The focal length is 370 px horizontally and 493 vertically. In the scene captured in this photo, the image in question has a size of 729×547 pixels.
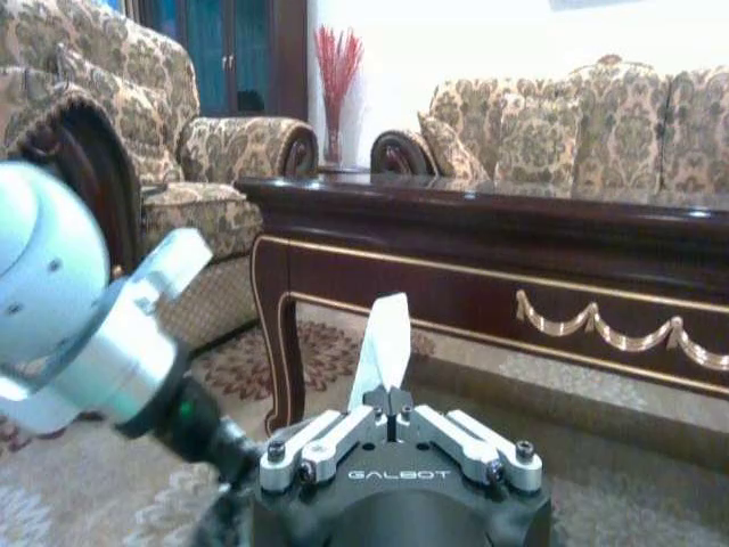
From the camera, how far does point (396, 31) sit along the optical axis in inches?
104.10

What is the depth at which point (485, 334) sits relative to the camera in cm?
66.5

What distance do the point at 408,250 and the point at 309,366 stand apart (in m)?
0.696

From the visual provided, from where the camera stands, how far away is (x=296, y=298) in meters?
0.837

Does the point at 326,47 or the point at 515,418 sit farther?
the point at 326,47

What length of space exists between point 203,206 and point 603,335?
42.58 inches

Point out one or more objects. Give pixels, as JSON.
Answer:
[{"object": "paper", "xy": [385, 340]}]

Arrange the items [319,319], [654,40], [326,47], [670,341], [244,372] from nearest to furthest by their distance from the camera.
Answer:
[670,341]
[244,372]
[319,319]
[654,40]
[326,47]

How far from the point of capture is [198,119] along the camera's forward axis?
176.9cm

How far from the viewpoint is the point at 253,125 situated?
1.591 m

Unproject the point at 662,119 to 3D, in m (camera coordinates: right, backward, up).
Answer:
(1.467, -1.859, 0.597)

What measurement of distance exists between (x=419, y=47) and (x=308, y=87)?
0.954m

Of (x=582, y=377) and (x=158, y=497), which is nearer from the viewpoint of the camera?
(x=158, y=497)

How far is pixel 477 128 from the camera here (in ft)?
7.192

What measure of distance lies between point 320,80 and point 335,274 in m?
2.497

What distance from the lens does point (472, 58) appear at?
2.456 meters

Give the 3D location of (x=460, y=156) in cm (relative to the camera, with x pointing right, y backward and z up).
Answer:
(45.5, -187.2, 45.9)

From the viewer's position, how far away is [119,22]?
1.491 meters
